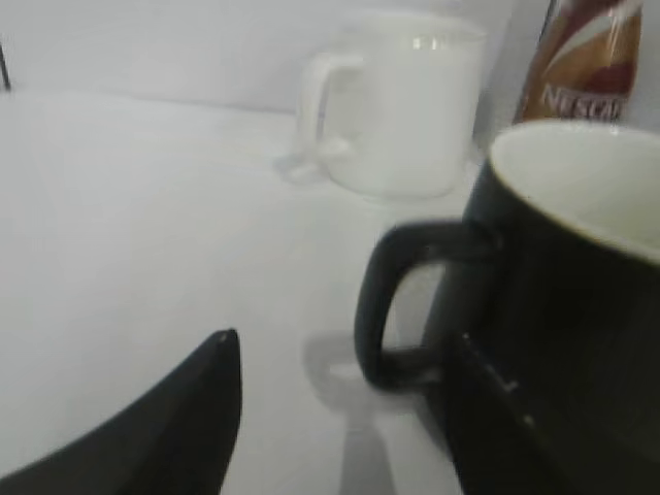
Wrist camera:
From the fingertips, the distance to the bottle seen at (583, 71) comes to twenty-three centimetres.
